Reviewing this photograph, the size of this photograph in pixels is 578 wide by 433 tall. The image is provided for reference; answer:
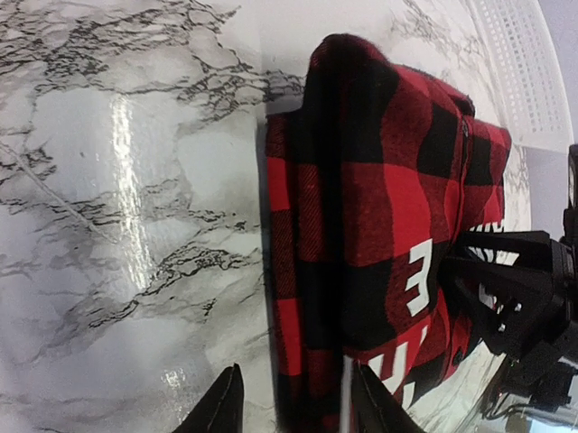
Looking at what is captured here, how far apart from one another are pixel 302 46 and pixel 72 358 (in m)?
0.178

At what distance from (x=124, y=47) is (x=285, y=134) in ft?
0.252

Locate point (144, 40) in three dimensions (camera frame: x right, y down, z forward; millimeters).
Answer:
(-60, -74, 97)

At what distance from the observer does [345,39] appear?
4.14 inches

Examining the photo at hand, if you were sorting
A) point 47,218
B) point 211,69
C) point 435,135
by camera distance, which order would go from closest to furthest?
point 47,218, point 211,69, point 435,135

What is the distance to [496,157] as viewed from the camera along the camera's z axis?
21.0 cm

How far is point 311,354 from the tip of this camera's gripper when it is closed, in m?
0.035

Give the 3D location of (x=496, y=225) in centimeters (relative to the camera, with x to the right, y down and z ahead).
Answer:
(17.6, 0.3, 22.7)

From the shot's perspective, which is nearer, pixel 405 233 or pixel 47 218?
pixel 47 218

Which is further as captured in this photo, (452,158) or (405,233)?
(452,158)

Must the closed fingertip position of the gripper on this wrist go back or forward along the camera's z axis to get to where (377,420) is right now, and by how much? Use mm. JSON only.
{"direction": "back", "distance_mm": 28}

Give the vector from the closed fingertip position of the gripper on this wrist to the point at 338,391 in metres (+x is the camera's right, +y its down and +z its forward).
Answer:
(0.019, 0.025, 0.032)

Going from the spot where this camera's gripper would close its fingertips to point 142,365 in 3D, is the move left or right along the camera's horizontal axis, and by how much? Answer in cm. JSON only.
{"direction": "left", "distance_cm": 6.0}

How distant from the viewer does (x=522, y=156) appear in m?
0.446

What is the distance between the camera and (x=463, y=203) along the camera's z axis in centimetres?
19.2

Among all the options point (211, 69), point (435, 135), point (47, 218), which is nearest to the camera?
point (47, 218)

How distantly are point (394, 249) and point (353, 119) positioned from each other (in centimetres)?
5.5

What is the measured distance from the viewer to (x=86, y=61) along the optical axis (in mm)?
85

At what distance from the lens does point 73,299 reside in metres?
0.086

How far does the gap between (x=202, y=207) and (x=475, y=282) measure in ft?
0.592

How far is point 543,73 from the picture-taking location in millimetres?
281

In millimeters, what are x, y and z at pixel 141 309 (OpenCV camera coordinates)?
(-57, 33, 101)

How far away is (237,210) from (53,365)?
97 mm

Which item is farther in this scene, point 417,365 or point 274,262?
point 417,365

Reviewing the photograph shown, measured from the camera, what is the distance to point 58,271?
8.3 cm

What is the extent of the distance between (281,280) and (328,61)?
93mm

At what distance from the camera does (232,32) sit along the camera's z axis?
4.73 inches
